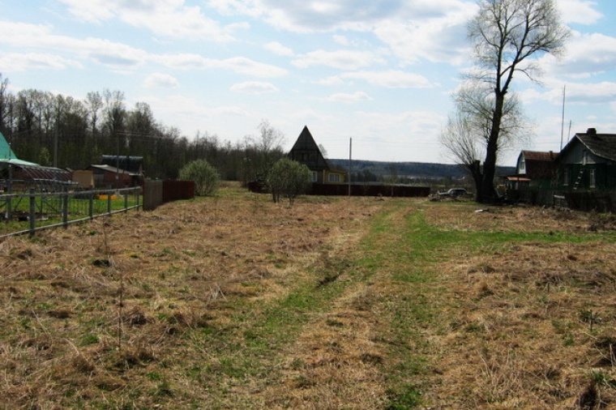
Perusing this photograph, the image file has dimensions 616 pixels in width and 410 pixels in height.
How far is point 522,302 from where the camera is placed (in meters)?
7.82

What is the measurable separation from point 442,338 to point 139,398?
368cm

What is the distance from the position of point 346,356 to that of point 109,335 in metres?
2.56

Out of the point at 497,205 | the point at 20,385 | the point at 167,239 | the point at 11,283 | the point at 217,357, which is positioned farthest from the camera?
the point at 497,205

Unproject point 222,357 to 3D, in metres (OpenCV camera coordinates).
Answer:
(-0.87, 1.56, 5.43)

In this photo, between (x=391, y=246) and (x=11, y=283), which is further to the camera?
(x=391, y=246)

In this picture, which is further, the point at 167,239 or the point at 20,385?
the point at 167,239

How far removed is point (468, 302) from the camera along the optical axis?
804 cm

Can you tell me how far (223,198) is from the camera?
145ft

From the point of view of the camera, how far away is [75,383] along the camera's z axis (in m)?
4.45

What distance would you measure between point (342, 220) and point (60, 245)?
47.2 feet

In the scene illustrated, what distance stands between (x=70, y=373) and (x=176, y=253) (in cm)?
715

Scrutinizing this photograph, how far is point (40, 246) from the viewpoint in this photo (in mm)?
11406

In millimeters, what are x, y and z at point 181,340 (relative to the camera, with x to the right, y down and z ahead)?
(-1393, 1491, 5844)

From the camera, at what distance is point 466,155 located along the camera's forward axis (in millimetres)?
48281

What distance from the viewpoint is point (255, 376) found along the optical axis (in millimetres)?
4980

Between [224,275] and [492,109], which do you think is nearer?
[224,275]

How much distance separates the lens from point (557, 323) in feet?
21.4

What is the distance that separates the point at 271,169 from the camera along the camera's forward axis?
41.7 m

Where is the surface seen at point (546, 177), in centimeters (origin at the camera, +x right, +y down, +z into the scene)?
(2367, -269, 5275)

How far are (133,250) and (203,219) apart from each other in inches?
366

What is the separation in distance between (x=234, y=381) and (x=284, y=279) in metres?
4.94

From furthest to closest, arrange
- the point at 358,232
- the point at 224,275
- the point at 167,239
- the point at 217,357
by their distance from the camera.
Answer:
1. the point at 358,232
2. the point at 167,239
3. the point at 224,275
4. the point at 217,357
